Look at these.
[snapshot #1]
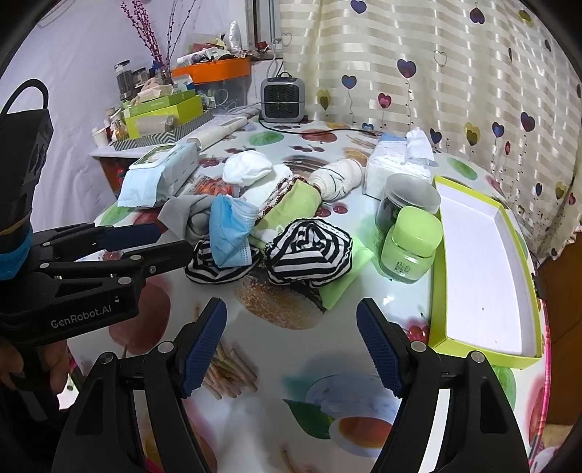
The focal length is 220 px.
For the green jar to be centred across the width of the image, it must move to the left.
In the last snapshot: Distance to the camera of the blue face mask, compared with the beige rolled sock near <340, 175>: closer.
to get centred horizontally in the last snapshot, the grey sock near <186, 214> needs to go right.
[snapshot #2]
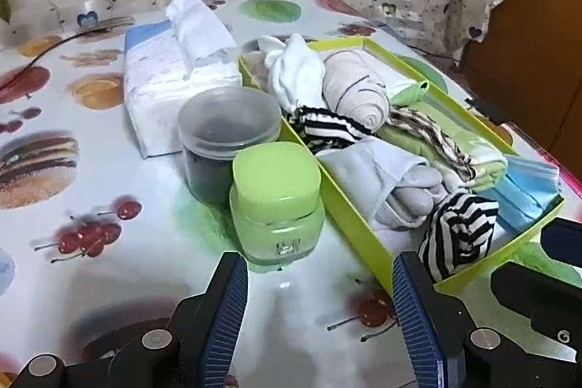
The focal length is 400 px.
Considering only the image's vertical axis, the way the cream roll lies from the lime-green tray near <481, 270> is up.
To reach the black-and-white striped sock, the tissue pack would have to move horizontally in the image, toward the right.
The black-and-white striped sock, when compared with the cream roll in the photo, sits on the right.
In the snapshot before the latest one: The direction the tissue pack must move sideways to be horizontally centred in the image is left.
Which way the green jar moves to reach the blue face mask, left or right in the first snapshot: left.
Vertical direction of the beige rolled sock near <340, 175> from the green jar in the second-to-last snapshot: up
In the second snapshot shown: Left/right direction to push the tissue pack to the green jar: right.
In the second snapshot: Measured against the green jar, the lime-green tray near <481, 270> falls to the right in the image.
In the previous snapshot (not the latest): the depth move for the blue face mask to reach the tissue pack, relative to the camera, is farther
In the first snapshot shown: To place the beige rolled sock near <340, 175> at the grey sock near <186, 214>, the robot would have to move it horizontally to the left in the image.
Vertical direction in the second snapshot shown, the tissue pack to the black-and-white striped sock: down.
